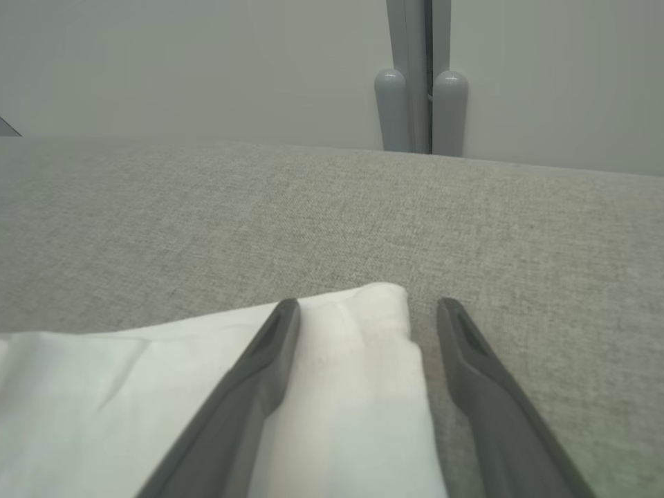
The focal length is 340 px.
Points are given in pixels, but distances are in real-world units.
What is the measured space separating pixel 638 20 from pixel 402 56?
0.219 meters

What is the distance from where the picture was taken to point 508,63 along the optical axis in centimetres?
34.2

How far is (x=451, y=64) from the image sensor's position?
1.222ft

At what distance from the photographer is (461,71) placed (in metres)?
0.373

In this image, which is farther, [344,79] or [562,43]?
[344,79]

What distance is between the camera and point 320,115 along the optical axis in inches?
19.86

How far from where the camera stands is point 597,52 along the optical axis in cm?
30.4

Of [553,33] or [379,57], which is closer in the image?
[553,33]

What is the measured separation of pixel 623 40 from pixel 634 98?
62mm

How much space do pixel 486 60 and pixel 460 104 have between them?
0.167ft

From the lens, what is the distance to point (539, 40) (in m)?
0.308

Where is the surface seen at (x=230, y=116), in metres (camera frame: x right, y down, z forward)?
(-0.153, -0.200, 0.551)

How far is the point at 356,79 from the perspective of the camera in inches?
17.34

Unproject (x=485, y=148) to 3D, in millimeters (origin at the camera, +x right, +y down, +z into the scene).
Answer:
(195, -129, 432)

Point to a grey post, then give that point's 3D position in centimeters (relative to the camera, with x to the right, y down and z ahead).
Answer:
(420,104), at (10.8, -17.7, 42.4)

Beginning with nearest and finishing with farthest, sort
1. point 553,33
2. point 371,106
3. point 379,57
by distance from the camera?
point 553,33 < point 379,57 < point 371,106

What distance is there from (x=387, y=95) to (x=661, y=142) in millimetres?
307

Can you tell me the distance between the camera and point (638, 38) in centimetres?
28.2
